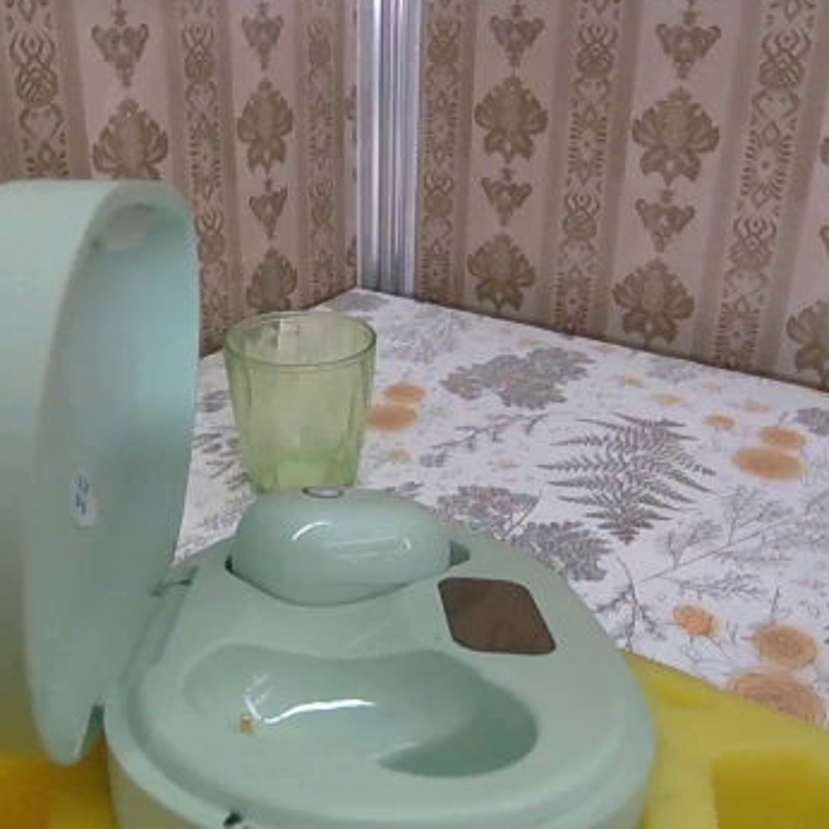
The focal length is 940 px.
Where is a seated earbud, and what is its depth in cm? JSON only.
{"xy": [312, 547], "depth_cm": 8.2}
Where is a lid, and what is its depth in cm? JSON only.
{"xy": [39, 454], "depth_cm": 4.9}
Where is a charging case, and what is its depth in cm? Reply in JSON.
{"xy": [408, 777], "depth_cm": 5.5}
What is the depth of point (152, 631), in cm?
7.4
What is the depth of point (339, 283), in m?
0.883
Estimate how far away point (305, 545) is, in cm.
8.3
